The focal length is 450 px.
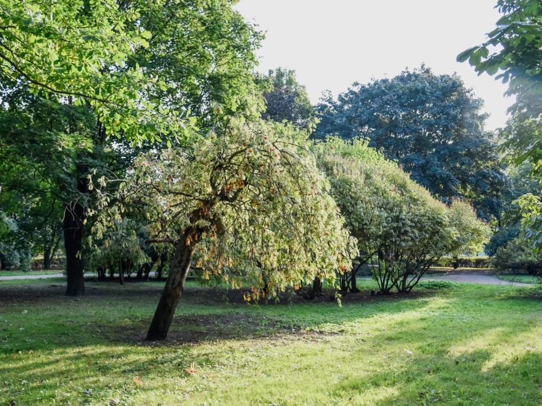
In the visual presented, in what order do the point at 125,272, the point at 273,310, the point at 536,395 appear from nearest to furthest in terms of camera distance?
the point at 536,395, the point at 273,310, the point at 125,272

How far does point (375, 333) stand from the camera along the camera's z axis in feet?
34.3

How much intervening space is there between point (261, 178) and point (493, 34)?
401 centimetres

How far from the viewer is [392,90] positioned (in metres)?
35.4

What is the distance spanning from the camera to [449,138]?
1356 inches

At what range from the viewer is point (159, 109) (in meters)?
8.88

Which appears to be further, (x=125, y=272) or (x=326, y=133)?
(x=326, y=133)

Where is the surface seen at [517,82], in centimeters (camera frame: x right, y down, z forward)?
(262, -128, 471)

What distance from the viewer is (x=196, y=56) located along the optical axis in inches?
662

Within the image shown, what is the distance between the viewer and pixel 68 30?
7792 mm

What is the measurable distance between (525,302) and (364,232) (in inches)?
237

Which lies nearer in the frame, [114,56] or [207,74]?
[114,56]

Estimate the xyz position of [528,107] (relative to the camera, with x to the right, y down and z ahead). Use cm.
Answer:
(339, -125, 584)

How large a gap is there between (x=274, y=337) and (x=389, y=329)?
2854 millimetres

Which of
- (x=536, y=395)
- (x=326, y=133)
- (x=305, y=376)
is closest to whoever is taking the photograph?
(x=536, y=395)

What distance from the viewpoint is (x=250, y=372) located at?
716cm

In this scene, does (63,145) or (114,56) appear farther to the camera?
(63,145)

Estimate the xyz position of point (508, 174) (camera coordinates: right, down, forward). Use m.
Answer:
(20.74, -2.52, 38.79)

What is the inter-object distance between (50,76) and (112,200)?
570cm

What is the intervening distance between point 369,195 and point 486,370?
10.2m

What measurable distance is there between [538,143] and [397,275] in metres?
15.4

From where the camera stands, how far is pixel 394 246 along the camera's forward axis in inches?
690

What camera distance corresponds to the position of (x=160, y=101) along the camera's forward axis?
12.8 meters
